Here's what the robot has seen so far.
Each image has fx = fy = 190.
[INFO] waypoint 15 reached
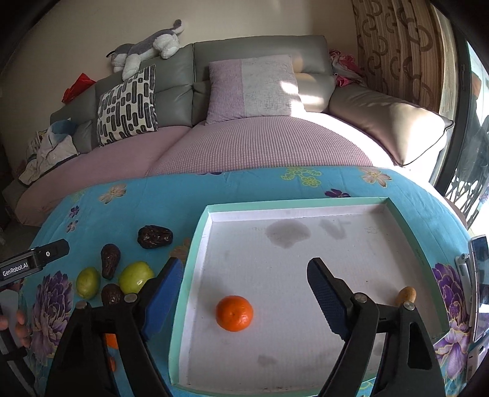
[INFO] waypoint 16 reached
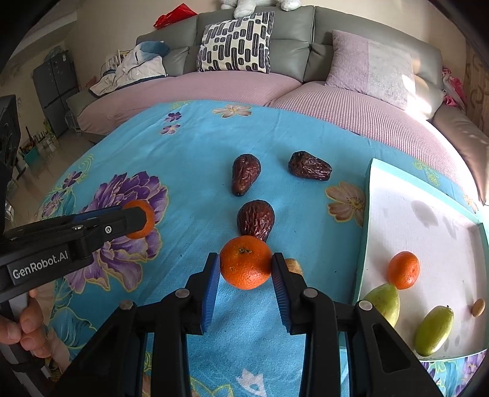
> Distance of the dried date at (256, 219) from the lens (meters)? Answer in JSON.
{"estimate_m": 0.163}
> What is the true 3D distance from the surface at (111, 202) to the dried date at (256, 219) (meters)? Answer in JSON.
{"estimate_m": 0.200}
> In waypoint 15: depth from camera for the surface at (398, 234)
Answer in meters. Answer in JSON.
{"estimate_m": 0.205}
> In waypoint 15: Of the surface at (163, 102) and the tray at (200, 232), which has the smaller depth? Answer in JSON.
{"estimate": "tray at (200, 232)"}
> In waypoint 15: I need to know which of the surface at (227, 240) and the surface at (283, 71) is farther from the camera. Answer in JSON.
{"estimate": "surface at (283, 71)"}
